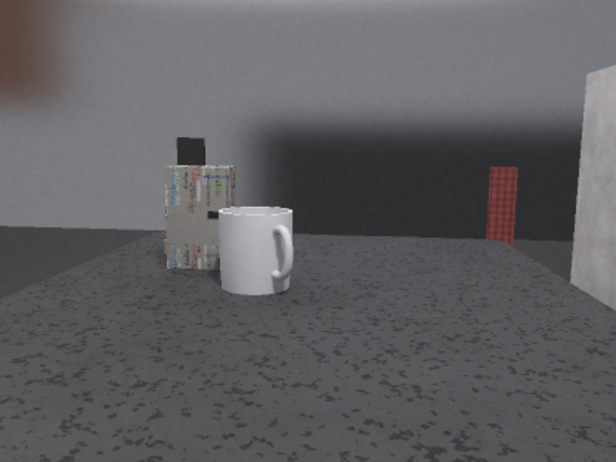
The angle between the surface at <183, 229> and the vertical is 0°.
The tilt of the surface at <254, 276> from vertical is 3°.
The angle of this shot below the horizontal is 9°.
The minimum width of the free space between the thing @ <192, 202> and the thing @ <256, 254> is 4.4cm.
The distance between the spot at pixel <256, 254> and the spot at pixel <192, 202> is 16.4cm.
